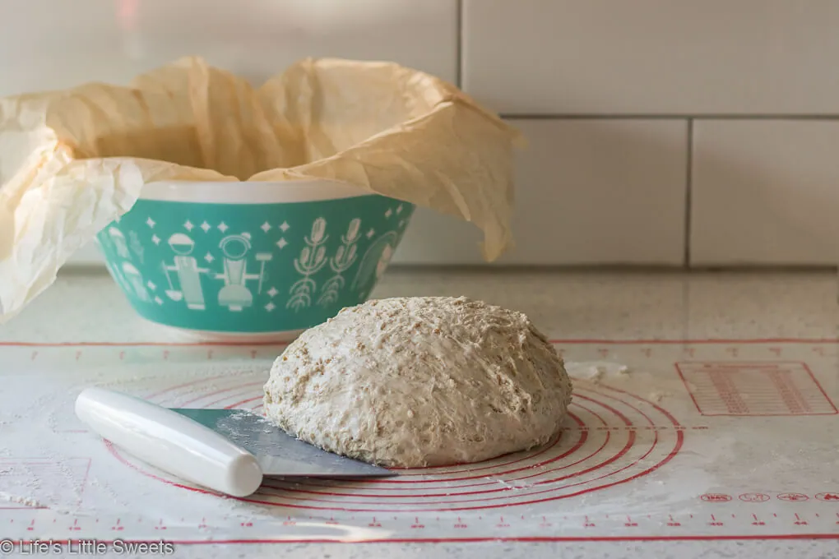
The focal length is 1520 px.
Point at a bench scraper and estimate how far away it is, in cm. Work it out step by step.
Location: (211, 443)
Edge pixels: (76, 413), (392, 473)
Size in the image = sqrt((392 - 76)^2 + (473 - 413)^2) = 322 px
Physical size ≈ 16.8 cm
Distance from the camera = focal length * physical size / size in the image = 1520 * 16.8 / 322 = 79.3 cm
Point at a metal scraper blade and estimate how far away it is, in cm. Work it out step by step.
Location: (280, 446)
Edge pixels: (171, 408), (392, 475)
Size in the image = sqrt((392 - 171)^2 + (475 - 408)^2) = 231 px
Physical size ≈ 12.3 cm
Distance from the camera = focal length * physical size / size in the image = 1520 * 12.3 / 231 = 80.9 cm
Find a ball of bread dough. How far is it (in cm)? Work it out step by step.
Location: (420, 382)
Edge pixels: (266, 385), (569, 382)
Size in the image = sqrt((569 - 266)^2 + (385 - 382)^2) = 303 px
Physical size ≈ 16.2 cm
Distance from the camera = focal length * physical size / size in the image = 1520 * 16.2 / 303 = 81.3 cm
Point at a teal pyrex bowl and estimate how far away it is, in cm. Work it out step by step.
Location: (250, 254)
Edge pixels: (107, 264), (401, 239)
Size in the image = sqrt((401 - 107)^2 + (264 - 239)^2) = 295 px
Physical size ≈ 18.7 cm
Distance from the camera = focal length * physical size / size in the image = 1520 * 18.7 / 295 = 96.4 cm
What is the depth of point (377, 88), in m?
1.117
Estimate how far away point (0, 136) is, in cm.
99.5
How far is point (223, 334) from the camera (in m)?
0.996
